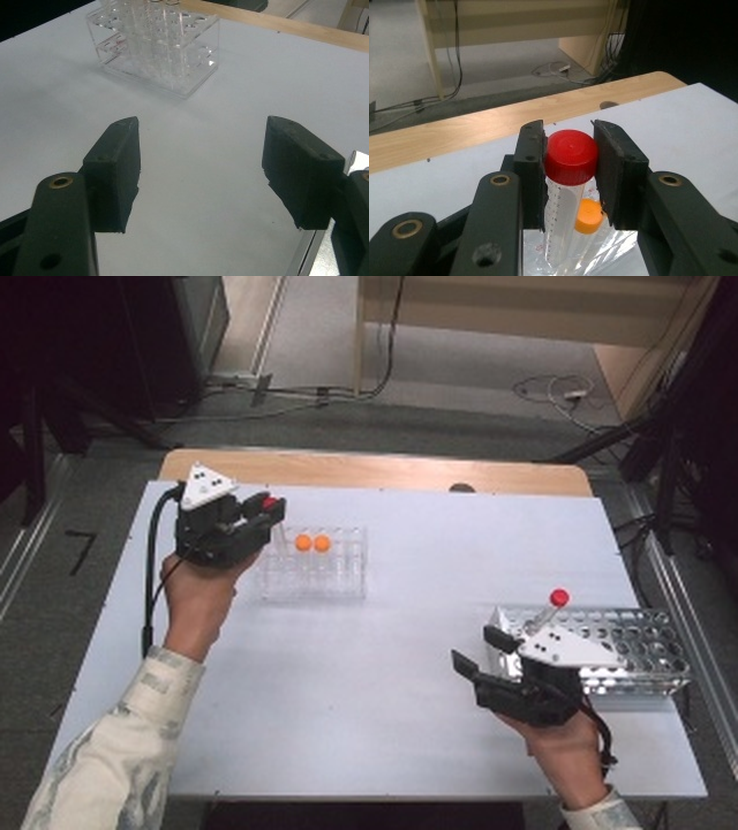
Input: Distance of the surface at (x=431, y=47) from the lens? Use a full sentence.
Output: The surface at (x=431, y=47) is at a depth of 1.34 meters.
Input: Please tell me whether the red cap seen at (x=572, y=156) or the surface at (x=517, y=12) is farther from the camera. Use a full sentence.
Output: Out of the red cap seen at (x=572, y=156) and the surface at (x=517, y=12), the one further from the camera is the surface at (x=517, y=12).
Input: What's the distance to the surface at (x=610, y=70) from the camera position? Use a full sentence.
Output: The distance between the lens and the surface at (x=610, y=70) is 1.69 meters.
